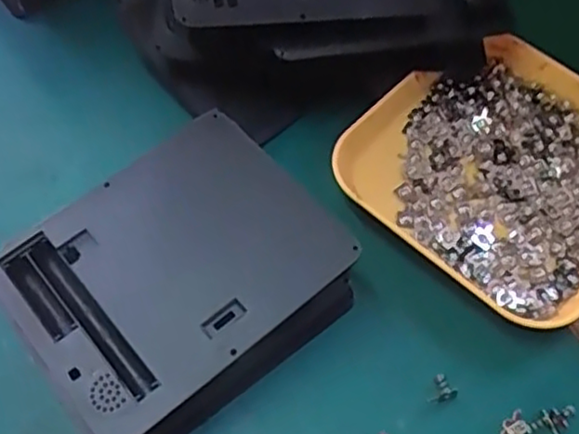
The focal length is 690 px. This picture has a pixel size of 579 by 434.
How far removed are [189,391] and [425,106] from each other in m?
0.210

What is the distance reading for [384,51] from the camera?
1.194ft

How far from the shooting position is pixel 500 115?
382 millimetres

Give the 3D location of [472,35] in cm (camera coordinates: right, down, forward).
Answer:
(9.9, -9.8, 37.5)

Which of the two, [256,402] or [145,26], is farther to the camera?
[145,26]

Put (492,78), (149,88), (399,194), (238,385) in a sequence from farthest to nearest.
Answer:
(149,88), (492,78), (399,194), (238,385)

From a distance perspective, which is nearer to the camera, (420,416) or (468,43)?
(420,416)

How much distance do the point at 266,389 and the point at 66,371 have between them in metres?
0.090

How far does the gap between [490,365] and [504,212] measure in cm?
8.3

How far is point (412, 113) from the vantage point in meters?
0.383

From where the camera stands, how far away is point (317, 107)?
1.243 ft

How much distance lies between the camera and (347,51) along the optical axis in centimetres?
35.4

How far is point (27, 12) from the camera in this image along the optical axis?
43.7 centimetres

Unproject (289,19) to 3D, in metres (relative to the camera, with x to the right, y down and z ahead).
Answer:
(0.000, -0.096, 0.337)

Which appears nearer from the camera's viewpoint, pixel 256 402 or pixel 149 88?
pixel 256 402

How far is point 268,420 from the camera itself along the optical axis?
12.19 inches

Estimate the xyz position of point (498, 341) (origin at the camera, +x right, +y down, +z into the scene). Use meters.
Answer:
(0.098, 0.058, 0.320)

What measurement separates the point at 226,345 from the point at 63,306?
84 mm

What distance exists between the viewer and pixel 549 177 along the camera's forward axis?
361mm

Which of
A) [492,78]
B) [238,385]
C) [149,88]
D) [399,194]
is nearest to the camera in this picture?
[238,385]

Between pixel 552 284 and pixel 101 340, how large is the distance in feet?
0.701

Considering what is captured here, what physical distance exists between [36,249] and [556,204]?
0.842 feet

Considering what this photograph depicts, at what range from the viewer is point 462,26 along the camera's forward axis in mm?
368
